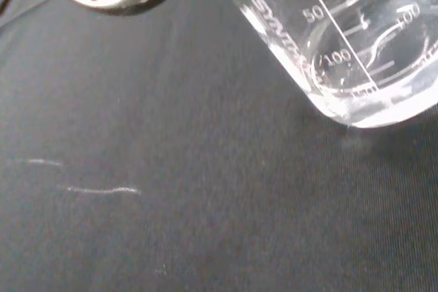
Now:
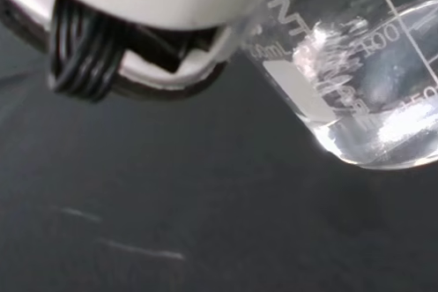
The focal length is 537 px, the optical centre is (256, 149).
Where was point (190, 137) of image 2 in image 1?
[148, 51]
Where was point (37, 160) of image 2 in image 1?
[8, 114]
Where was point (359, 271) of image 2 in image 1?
[325, 166]
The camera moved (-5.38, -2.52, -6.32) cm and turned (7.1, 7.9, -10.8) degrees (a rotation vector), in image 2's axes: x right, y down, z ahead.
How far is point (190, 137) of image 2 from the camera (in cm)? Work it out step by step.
Same point in image 1: (148, 51)
Lens distortion: small
Without the rotation = (148, 51) rotated by (-7.1, -7.9, 10.8) degrees = (86, 90)
Disparity in x = 86 − 190 = -104 px
Pixels from centre = 86 − 256 = -170 px
Depth = (focal length × move right − pixels from centre × move ahead) ÷ disparity = (537 × (-5.38) − (-170) × (-6.32)) ÷ (-104) = (-2889.06 − 1074.4) ÷ (-104) = -3963.46 ÷ (-104) = 38.1 cm
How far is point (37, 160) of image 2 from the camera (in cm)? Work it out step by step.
Same point in image 1: (8, 114)
Lens distortion: small
Without the rotation = (8, 114) rotated by (-7.1, -7.9, 10.8) degrees = (-81, 124)
Disparity in x = -81 − 37 = -118 px
Pixels from centre = -81 − 256 = -337 px
Depth = (focal length × move right − pixels from centre × move ahead) ÷ disparity = (537 × (-5.38) − (-337) × (-6.32)) ÷ (-118) = (-2889.06 − 2129.84) ÷ (-118) = -5018.9 ÷ (-118) = 42.5 cm
